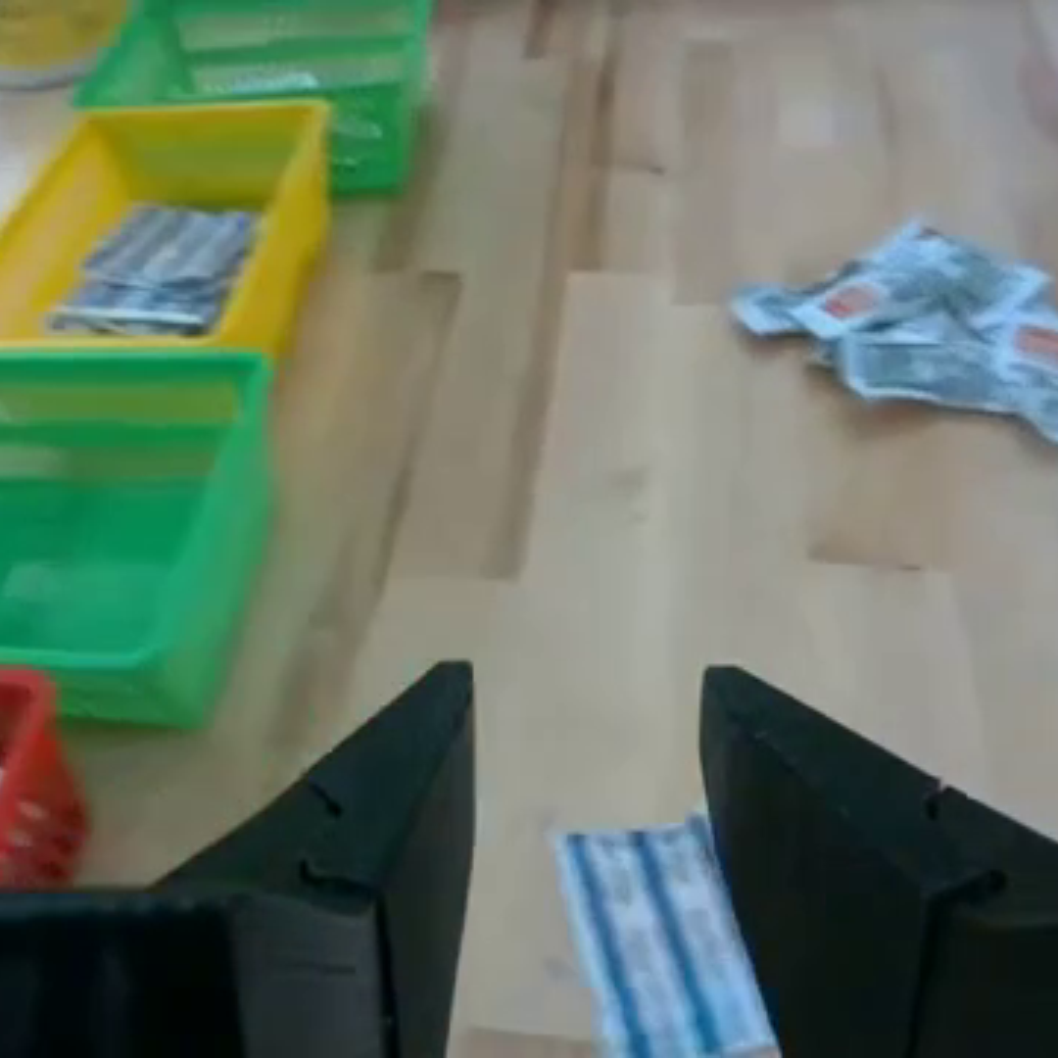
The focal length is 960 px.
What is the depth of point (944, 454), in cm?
31.2
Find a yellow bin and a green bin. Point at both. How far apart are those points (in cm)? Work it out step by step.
Yellow bin: at (233, 157), depth ≈ 40.5 cm
Green bin: at (4, 512), depth ≈ 33.8 cm
Difference across the image ≈ 16.6 cm
Depth difference = 40.5 − 33.8 = 6.7 cm
Total distance = √(difference across the image² + depth difference²) = √(16.6² + 6.7²) = 17.9 cm
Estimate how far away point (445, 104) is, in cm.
48.9
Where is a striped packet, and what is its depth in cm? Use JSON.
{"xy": [645, 894], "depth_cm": 23.5}
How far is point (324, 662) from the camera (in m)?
0.289
